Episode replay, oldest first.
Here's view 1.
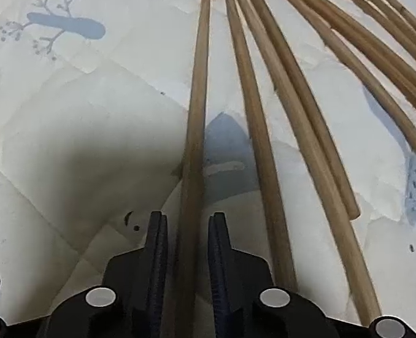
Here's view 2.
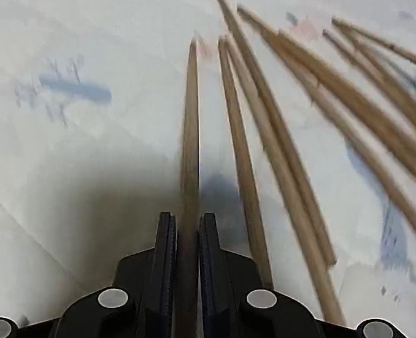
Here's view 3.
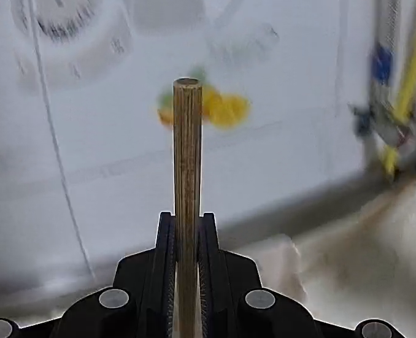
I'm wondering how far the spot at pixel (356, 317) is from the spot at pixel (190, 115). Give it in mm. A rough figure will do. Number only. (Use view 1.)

108

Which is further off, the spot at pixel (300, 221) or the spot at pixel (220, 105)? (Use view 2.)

spot at pixel (220, 105)

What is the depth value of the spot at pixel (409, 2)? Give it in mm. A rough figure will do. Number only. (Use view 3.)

426

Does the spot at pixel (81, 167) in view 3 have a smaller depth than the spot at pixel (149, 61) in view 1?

No

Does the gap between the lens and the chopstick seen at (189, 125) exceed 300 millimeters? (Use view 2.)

No

